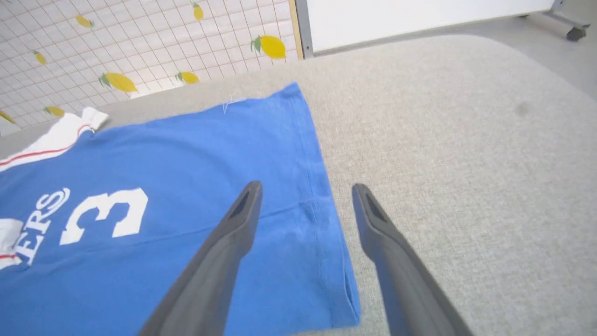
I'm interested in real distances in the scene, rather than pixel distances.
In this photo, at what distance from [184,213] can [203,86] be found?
22.9 centimetres

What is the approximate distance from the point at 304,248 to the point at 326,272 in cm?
2.3

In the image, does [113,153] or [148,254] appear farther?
[113,153]

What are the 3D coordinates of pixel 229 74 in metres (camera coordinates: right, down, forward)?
(-0.234, -0.324, 0.793)

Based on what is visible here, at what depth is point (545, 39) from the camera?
0.819 meters

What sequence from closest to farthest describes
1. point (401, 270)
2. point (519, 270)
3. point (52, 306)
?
point (401, 270)
point (519, 270)
point (52, 306)

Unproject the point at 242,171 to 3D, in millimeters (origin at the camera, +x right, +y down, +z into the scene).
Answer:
(-52, 4, 218)

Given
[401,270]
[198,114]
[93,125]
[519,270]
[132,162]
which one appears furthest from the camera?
[93,125]

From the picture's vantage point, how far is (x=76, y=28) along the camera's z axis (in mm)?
641

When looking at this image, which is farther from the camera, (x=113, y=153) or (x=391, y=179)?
(x=113, y=153)

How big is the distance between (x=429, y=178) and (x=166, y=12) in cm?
80.3

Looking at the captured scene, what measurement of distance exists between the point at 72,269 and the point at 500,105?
428mm

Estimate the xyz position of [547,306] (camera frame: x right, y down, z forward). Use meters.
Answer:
(0.151, 0.084, 0.128)

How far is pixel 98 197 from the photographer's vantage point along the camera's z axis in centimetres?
22.9

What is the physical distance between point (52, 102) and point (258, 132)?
104.9 cm

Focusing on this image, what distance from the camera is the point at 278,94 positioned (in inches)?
11.27

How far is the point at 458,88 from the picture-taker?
0.843ft

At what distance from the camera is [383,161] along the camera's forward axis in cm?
20.7

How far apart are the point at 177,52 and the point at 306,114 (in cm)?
68.9

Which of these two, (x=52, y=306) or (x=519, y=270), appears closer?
(x=519, y=270)

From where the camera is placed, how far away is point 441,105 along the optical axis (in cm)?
24.2

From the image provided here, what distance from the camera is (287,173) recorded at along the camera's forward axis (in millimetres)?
208

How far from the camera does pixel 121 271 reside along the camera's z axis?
17.6 cm
